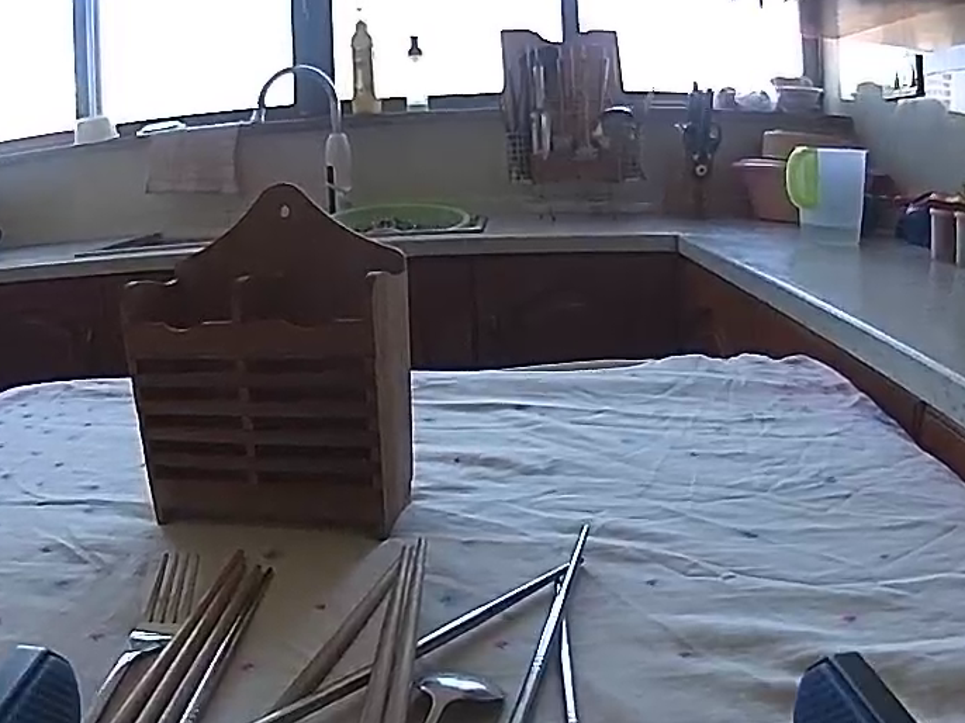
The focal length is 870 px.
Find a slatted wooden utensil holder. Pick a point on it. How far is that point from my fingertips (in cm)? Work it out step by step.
Where the fingertips would meet: pixel (438, 644), depth ≈ 12.9 cm
Slatted wooden utensil holder: pixel (267, 350), depth ≈ 44.5 cm
Ahead = object depth - fingertip depth = 44.5 - 12.9 = 31.6 cm
Right of the fingertips ≈ -8.6 cm
Down from the fingertips ≈ -6.5 cm
Distance = √(ahead² + right² + down²) = √(31.6² + (-8.6)² + (-6.5)²) = 33.4 cm
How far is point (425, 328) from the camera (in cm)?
155.8
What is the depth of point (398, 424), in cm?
48.0
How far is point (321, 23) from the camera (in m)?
2.109
